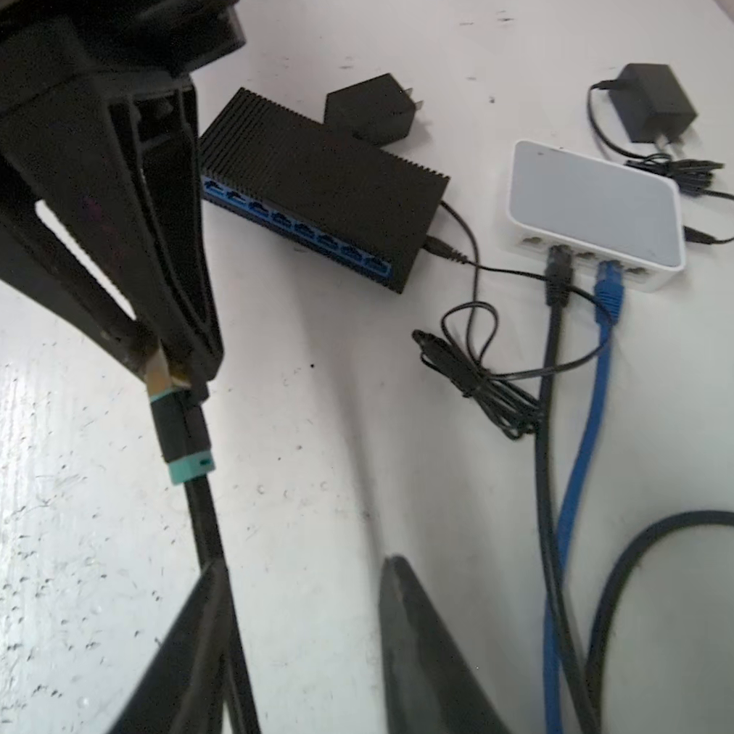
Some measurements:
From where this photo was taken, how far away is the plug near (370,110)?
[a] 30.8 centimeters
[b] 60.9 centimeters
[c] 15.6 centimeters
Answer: a
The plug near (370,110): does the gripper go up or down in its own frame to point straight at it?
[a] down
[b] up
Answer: b
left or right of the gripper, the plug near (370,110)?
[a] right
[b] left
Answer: a
